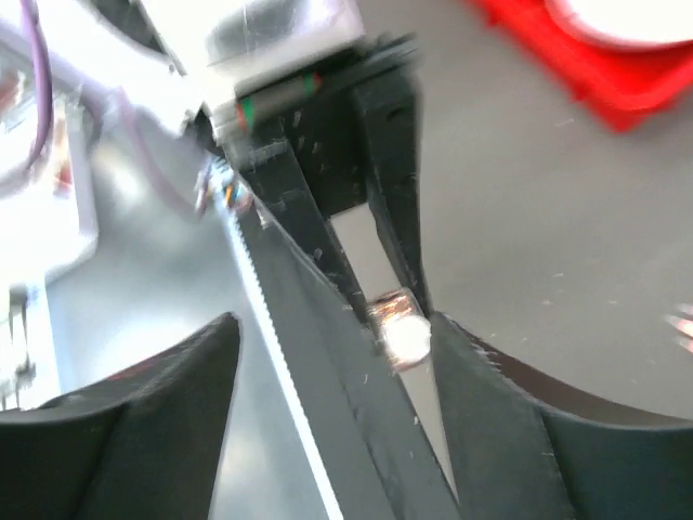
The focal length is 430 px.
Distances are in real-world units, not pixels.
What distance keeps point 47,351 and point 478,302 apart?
63.3cm

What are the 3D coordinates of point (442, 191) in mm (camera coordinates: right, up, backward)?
(109, 83, -484)

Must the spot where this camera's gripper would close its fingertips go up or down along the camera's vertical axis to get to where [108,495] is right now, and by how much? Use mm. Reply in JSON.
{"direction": "down", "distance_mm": 17}

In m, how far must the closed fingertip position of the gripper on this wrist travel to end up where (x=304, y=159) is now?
0.066

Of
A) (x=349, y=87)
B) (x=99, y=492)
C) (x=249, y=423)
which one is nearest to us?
(x=99, y=492)

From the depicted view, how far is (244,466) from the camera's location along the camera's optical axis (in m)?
0.484

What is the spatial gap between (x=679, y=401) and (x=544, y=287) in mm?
144

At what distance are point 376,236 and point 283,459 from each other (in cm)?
27.3

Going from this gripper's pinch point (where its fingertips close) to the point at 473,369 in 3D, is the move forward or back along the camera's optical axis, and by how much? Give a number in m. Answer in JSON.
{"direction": "back", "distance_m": 0.048}

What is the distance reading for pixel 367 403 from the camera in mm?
452

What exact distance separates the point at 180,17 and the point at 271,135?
0.045 metres

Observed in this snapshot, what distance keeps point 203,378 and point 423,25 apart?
568 mm

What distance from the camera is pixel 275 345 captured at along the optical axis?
0.506 meters

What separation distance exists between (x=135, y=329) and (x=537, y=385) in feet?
1.987

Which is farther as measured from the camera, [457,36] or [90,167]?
[90,167]

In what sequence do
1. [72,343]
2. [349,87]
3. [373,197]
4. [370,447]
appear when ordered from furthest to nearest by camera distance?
1. [72,343]
2. [370,447]
3. [373,197]
4. [349,87]

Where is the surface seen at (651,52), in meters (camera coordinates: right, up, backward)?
(0.316, 0.218, -0.434)

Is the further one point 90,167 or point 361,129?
point 90,167

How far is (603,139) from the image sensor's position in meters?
0.435

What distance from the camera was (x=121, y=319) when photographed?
0.603 m

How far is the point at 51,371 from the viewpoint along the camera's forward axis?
2.060 feet

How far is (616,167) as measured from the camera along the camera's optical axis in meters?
0.424

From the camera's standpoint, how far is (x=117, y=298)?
616 millimetres

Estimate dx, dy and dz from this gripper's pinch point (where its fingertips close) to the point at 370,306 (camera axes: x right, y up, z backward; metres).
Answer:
(0.015, 0.001, -0.044)

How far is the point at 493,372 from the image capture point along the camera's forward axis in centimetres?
9.5

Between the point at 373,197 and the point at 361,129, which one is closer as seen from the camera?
the point at 361,129

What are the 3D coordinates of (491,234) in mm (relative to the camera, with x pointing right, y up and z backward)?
(155, 31, -453)
